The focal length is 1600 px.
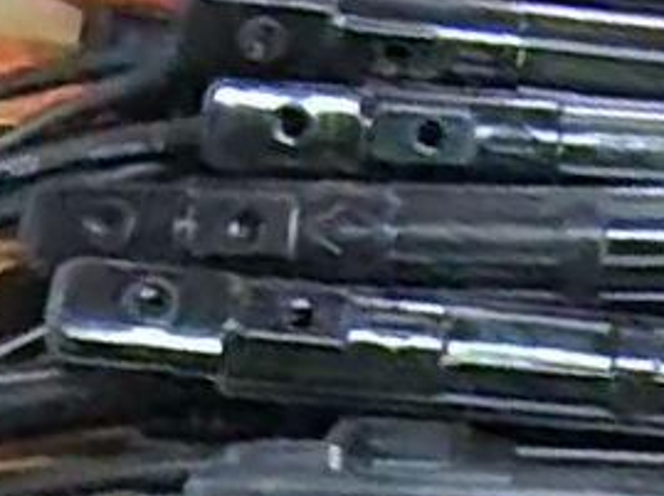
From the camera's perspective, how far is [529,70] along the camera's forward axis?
0.424m

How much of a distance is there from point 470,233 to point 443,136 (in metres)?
0.032

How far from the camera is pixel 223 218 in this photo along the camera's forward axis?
40.4 cm

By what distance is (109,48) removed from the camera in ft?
1.598

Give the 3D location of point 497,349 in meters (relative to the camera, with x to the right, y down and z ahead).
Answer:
(0.040, 0.024, 0.381)

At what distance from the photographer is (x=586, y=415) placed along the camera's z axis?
385 mm

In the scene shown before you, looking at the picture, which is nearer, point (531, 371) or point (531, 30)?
point (531, 371)

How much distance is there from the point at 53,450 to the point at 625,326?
158mm

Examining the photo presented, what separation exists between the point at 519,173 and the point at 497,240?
24 millimetres

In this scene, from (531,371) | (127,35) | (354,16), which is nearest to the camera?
(531,371)

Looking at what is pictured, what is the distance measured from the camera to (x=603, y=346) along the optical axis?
385mm

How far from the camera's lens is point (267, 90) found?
1.377 ft

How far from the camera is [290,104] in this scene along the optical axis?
1.372ft

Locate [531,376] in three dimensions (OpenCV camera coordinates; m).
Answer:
(0.048, 0.031, 0.383)

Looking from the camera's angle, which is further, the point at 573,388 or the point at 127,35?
the point at 127,35

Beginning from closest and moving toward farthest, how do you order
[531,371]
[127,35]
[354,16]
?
[531,371] < [354,16] < [127,35]

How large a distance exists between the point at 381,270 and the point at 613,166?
6.8cm

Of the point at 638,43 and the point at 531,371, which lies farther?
the point at 638,43

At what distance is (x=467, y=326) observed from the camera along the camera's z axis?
0.383m

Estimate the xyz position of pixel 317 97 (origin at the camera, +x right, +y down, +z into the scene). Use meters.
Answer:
(-0.004, -0.039, 0.421)

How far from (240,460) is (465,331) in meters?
0.062

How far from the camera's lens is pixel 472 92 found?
1.377 feet

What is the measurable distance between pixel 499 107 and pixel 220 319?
0.096 metres
